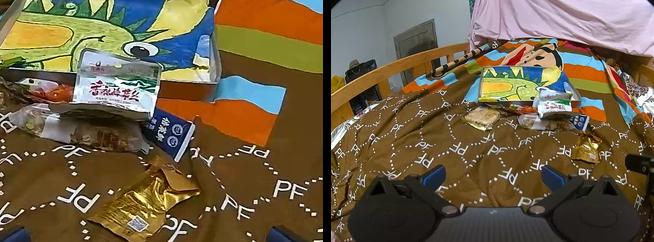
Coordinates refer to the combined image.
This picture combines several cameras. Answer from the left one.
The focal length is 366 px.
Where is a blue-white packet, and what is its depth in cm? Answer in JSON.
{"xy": [173, 137], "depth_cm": 40.6}
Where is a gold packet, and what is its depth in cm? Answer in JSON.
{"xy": [146, 202], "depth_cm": 32.3}
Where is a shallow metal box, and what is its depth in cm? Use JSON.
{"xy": [214, 63], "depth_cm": 53.5}
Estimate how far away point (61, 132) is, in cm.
39.2
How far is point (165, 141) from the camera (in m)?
0.411
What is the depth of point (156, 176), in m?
0.348
